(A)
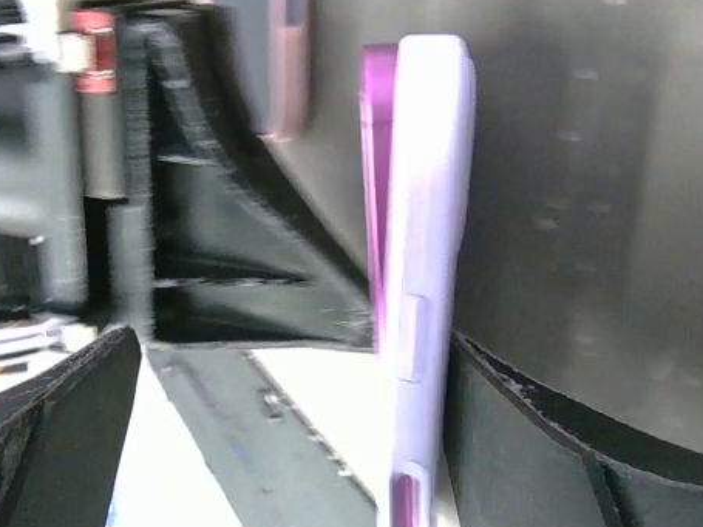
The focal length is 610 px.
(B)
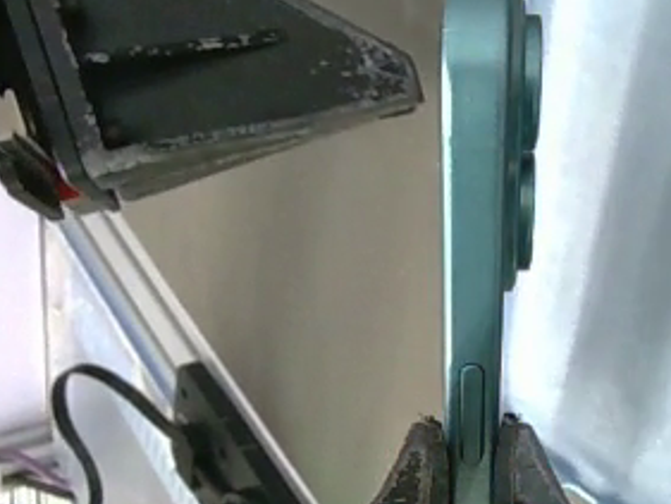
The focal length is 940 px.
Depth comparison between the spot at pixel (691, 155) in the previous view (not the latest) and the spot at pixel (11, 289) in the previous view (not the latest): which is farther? spot at pixel (11, 289) in the previous view (not the latest)
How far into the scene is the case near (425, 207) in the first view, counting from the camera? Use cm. 11.3
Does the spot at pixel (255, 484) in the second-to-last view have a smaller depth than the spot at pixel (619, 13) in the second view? No
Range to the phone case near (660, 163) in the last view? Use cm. 19.5
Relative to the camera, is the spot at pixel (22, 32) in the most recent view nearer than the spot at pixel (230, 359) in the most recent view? Yes
